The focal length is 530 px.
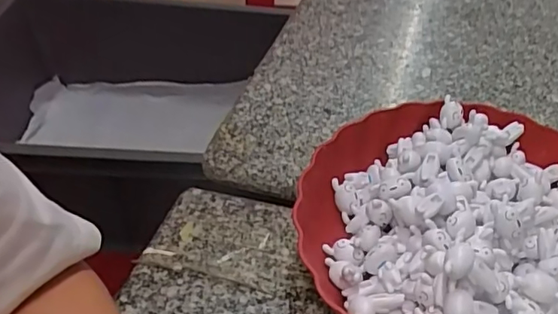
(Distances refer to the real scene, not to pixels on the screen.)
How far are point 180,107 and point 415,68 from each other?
20.15 inches

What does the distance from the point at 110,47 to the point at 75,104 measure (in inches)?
5.21

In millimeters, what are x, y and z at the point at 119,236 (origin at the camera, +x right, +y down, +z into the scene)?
(-205, 106, 738)

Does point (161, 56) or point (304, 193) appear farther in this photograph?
point (161, 56)

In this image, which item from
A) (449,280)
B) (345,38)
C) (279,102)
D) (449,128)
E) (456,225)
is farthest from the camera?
(345,38)

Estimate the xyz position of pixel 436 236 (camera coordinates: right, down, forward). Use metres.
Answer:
(0.101, 0.051, 0.329)

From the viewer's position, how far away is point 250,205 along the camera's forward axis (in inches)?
17.08

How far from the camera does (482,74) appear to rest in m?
0.569

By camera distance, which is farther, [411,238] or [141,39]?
[141,39]

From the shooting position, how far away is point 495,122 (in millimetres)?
420

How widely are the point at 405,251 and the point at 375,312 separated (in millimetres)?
53

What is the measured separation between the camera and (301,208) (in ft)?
1.196

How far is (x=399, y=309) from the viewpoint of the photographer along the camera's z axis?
12.79 inches

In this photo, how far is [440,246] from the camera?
327 millimetres

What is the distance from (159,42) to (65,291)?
0.680m

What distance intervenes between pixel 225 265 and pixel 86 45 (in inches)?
27.50

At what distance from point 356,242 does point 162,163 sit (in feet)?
0.985

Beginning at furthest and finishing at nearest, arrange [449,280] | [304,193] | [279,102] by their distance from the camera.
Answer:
1. [279,102]
2. [304,193]
3. [449,280]

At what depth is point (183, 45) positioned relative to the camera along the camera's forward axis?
937mm

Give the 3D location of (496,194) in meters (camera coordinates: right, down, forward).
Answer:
(0.158, 0.027, 0.369)

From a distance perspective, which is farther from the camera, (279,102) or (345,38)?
(345,38)

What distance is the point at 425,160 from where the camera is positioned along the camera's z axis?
0.388m

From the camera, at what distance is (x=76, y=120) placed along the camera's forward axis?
1.044m
